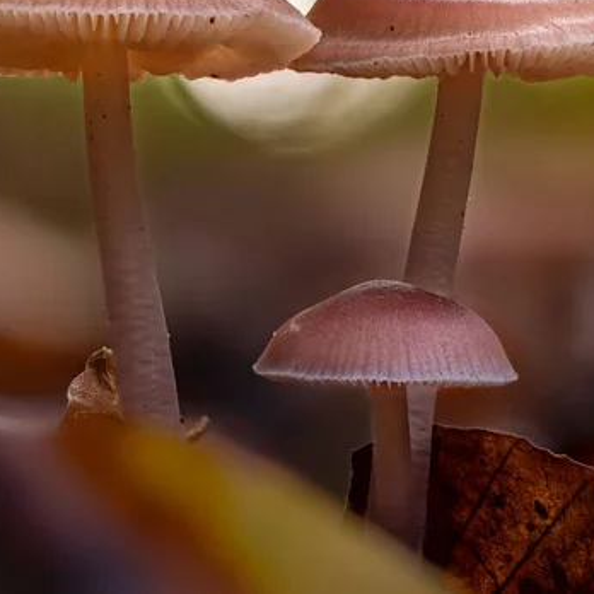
As the crow flies, the domed cap at (106, 12) to the pale mushroom stem at (439, 241) is 52mm.
The true width of the pale mushroom stem at (439, 241) is 5mm.
A ruler laid along the pale mushroom stem at (439, 241) would read about 53mm.
In camera coordinates, the domed cap at (106, 12) has a depth of 157mm.
The Euclidean distance from the mushroom cluster at (255, 36) to the mushroom at (461, 48) measures 21mm.
